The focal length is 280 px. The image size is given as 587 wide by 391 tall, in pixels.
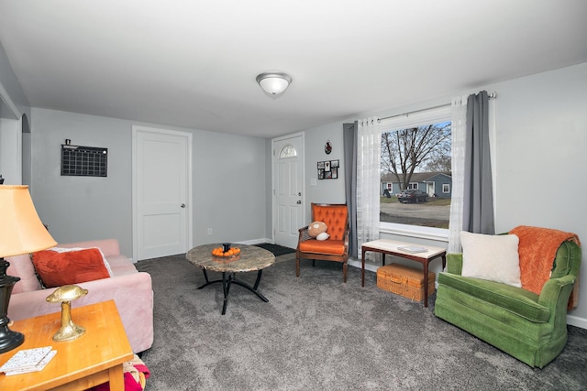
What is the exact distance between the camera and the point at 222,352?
6.73 ft

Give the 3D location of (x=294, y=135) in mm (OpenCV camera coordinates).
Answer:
(26, -1125, 5207)

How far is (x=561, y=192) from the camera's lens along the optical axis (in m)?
2.46

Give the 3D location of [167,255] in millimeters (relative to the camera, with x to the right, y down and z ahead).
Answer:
(-2146, 1014, 4766)

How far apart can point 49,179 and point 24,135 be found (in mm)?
599

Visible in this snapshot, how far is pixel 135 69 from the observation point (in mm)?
2453

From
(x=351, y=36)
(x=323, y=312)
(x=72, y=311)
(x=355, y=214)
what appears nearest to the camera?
(x=72, y=311)

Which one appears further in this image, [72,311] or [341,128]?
[341,128]

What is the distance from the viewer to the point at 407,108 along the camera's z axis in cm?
354

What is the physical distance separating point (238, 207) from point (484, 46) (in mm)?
4535

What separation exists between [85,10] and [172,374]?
90.6 inches

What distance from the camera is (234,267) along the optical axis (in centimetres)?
255

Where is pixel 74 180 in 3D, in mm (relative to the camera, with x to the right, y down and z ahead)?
(-3063, -205, 3922)

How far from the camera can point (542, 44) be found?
81.2 inches

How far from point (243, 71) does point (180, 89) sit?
0.87 metres

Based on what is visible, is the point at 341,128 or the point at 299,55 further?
the point at 341,128

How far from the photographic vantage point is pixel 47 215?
3742 mm

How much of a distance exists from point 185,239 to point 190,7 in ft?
13.3

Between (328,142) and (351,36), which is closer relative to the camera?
(351,36)

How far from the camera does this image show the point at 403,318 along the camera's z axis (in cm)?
255

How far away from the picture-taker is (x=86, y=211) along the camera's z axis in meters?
4.01

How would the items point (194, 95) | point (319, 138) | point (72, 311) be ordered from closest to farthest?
point (72, 311) → point (194, 95) → point (319, 138)

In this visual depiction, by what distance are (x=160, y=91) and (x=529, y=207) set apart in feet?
12.7
